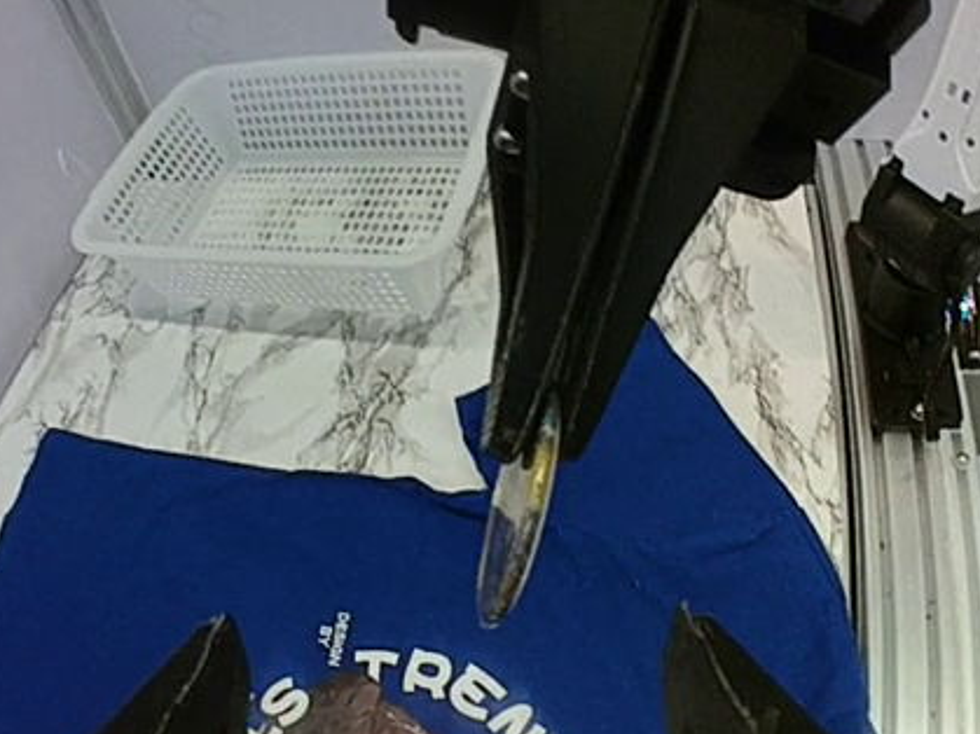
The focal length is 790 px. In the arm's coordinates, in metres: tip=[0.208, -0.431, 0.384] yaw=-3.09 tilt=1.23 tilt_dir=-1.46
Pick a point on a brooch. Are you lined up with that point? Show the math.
Brooch: pixel (515, 527)
Where the gripper would land if it went straight down: below the picture
Error right in the picture ~ 0.009 m
Error up in the picture ~ 0.022 m
Picture right, in the arm's axes = (cos(yaw), sin(yaw)) = (cos(-3.09), sin(-3.09)) = (-0.999, -0.052)
Picture up, in the arm's axes = (-sin(yaw), cos(yaw)) = (0.052, -0.999)
Move = error right * picture right + error up * picture up = 0.009 * (-0.999, -0.052) + 0.022 * (0.052, -0.999) = (-0.008, -0.022) m
Goal = tip + move = (0.208, -0.431) + (-0.008, -0.022) = (0.200, -0.453) m
Length of the move = sqrt((-0.008)**2 + (-0.022)**2) = 0.023 m
Lined up (within 0.02 m)? 0.023 >= 0.02, so no
